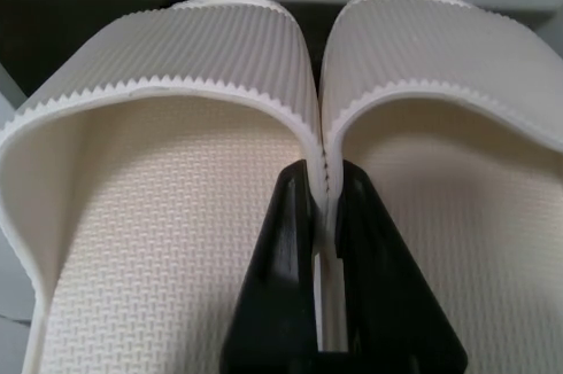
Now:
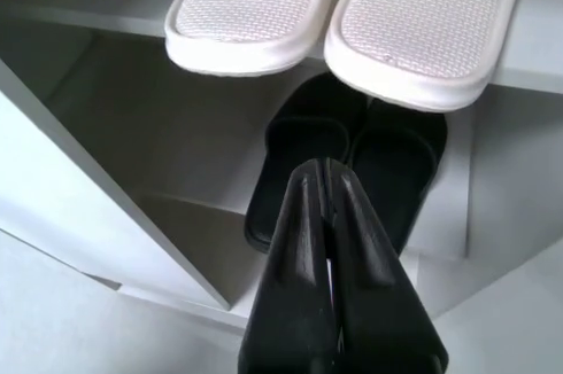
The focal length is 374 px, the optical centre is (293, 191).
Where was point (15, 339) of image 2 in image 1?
out of view
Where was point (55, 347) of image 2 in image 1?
out of view
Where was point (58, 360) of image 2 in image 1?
out of view
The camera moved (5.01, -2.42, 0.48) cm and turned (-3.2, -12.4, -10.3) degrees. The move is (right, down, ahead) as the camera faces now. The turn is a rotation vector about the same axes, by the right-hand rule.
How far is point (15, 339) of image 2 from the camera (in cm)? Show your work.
In image 1: out of view, so can't triangulate
Depth ≈ 70.3 cm
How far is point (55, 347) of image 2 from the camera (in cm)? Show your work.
In image 1: out of view, so can't triangulate
Depth ≈ 68.8 cm
